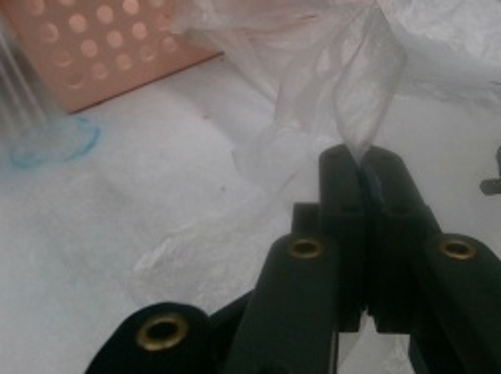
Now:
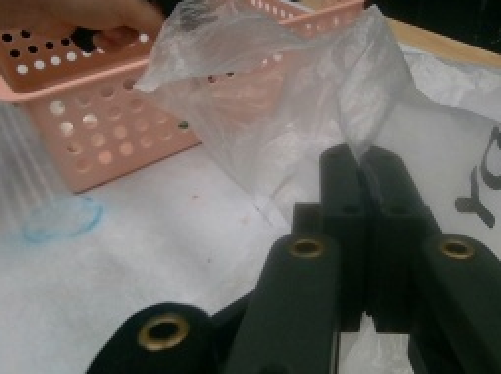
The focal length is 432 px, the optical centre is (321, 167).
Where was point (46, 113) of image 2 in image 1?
[22, 11]
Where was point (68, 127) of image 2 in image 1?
[51, 31]
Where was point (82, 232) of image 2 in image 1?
[77, 156]
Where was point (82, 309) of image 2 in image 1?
[77, 242]
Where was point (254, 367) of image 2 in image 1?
on the gripper
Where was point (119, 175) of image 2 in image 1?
[118, 92]
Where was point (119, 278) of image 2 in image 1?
[120, 207]
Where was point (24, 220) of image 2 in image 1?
[12, 143]
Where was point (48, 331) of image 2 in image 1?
[39, 266]
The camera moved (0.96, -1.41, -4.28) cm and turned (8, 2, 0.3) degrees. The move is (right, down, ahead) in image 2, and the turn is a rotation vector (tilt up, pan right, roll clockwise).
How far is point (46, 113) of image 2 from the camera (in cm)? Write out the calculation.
Match in image 1: (22, 11)
Lens distortion: small
Without the rotation = (22, 11) rotated by (-8, -2, -0.3) degrees = (11, 75)
Parallax in y = 75 - 113 = -38 px
Pixels from centre = 75 - 167 = -92 px
Depth = (focal length * move down - pixels from centre * move ahead) / parallax = (432 * (-1.41) - (-92) * (-4.28)) / (-38) = (-609.12 - 393.76) / (-38) = -1002.88 / (-38) = 26.4 cm
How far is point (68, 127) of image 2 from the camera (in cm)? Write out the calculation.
Match in image 1: (51, 31)
Lens distortion: small
Without the rotation = (51, 31) rotated by (-8, -2, -0.3) degrees = (38, 94)
Parallax in y = 94 - 127 = -33 px
Pixels from centre = 94 - 167 = -73 px
Depth = (focal length * move down - pixels from centre * move ahead) / parallax = (432 * (-1.41) - (-73) * (-4.28)) / (-33) = (-609.12 - 312.44) / (-33) = -921.56 / (-33) = 27.9 cm
